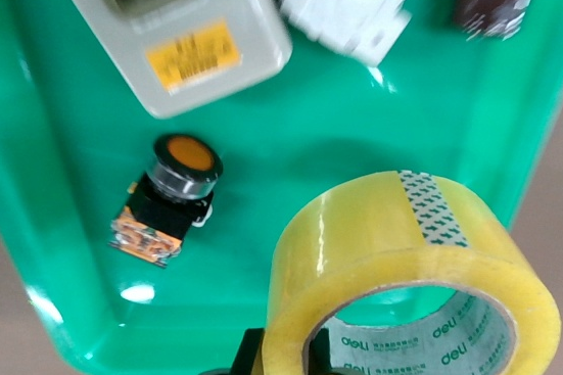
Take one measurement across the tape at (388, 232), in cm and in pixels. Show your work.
Physical size ≈ 9.4 cm
Edges: (270, 292), (552, 297)
Size in the image = √((552 - 270)² + (297 - 292)²) = 282 px
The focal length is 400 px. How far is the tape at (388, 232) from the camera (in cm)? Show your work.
Depth = focal length × physical size / size in the image = 400 × 9.4 / 282 = 13.3 cm
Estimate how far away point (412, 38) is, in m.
0.18
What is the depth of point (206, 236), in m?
0.24
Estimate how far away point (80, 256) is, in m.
0.24
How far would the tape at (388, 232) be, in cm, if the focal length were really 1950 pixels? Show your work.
Depth = focal length × physical size / size in the image = 1950 × 9.4 / 282 = 65.0 cm
